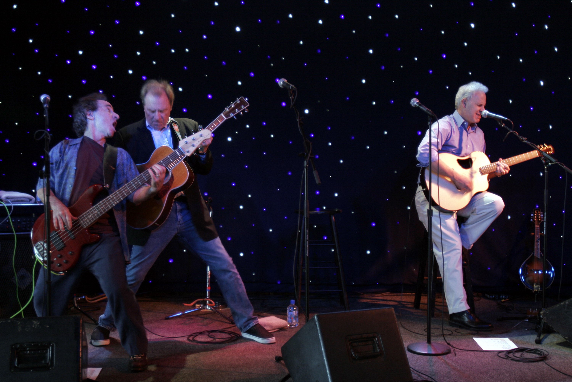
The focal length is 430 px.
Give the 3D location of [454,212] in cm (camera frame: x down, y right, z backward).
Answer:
(18, 143, -363)

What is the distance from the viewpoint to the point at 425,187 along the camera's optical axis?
11.9ft

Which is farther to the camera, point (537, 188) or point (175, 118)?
point (537, 188)

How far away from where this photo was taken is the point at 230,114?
3107 mm

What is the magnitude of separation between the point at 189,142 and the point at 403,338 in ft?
6.79

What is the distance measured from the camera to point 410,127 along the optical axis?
462cm

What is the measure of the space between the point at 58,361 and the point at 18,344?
0.18 metres

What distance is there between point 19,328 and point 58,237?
0.65 m

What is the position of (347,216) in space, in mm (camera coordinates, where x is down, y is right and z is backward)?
(271, 670, -4621)

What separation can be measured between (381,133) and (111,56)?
3060mm

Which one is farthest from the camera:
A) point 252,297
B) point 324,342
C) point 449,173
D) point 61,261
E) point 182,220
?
point 252,297

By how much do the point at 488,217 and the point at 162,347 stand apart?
283 cm

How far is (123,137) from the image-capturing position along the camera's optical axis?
10.1 feet

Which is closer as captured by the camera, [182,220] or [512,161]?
[182,220]

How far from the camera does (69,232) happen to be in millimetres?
2389

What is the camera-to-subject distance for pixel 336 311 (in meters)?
3.95

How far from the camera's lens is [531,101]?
4.67 m

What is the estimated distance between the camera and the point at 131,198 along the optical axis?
274 centimetres

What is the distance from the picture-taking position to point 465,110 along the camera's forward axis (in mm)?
3777

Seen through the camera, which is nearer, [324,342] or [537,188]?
[324,342]

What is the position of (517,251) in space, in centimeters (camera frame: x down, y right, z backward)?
(65, 251, -462)

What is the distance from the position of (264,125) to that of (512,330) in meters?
2.97

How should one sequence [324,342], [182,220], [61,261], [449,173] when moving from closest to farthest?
[324,342] < [61,261] < [182,220] < [449,173]
